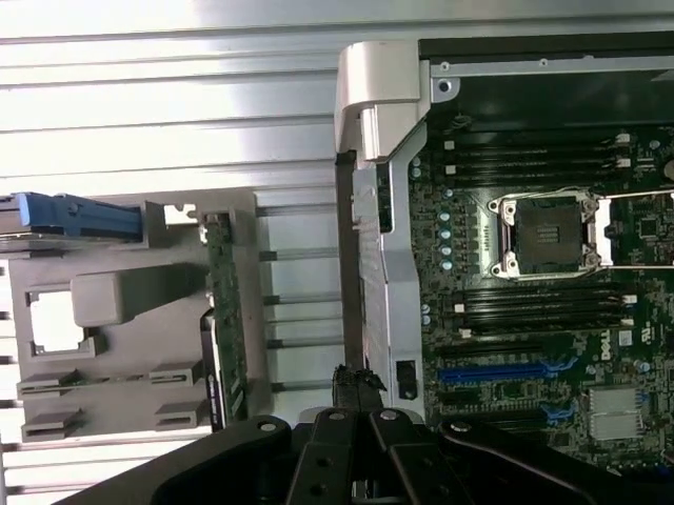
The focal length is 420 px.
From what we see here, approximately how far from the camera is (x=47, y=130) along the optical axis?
0.366 meters

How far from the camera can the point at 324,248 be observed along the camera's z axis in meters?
0.373

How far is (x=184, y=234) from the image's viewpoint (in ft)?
1.193

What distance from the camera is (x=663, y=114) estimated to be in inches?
12.96

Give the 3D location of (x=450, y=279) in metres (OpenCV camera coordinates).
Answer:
(0.098, 0.019, 0.357)

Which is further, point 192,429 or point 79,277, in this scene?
point 192,429

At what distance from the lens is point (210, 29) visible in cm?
36.5

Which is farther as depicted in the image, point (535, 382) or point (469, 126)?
point (535, 382)

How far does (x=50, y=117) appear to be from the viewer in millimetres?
365

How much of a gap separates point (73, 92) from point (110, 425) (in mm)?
299

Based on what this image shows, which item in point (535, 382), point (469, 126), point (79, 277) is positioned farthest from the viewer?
point (535, 382)

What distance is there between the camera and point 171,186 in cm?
36.8

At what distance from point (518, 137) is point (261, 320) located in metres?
0.274

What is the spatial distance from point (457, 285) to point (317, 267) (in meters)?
0.123

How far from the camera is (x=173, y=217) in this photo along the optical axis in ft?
0.802

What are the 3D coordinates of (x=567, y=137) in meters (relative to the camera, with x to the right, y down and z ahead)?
(0.198, -0.103, 0.352)

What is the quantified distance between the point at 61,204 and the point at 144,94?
0.602 ft

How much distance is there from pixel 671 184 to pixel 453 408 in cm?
27.3

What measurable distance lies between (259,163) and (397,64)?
0.195 metres

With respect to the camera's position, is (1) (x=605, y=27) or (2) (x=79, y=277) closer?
(2) (x=79, y=277)

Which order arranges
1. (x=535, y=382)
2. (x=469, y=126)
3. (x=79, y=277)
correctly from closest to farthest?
1. (x=79, y=277)
2. (x=469, y=126)
3. (x=535, y=382)

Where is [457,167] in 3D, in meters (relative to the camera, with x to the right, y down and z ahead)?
(0.102, -0.075, 0.348)

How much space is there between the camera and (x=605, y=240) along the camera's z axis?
0.348 meters
